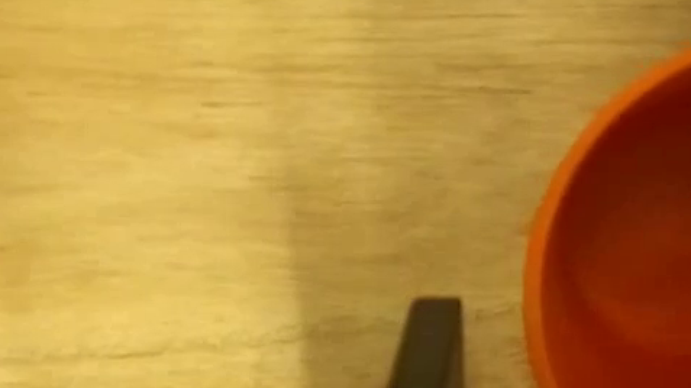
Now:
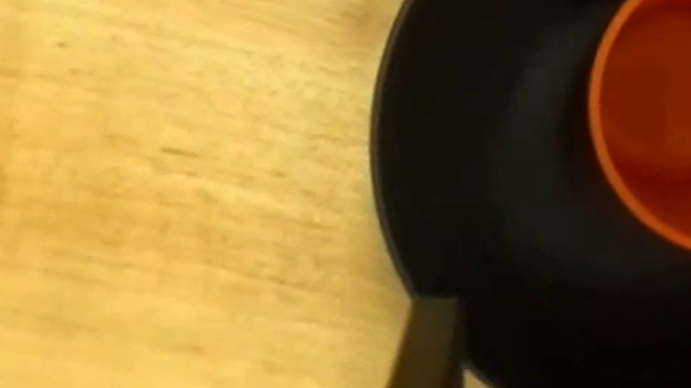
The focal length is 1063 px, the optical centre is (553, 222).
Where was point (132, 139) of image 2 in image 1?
out of view
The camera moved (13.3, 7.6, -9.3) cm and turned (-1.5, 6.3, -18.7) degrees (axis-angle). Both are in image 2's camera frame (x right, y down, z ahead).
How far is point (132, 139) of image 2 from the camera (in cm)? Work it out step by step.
Same point in image 1: out of view, so can't triangulate
Depth ≈ 34.3 cm
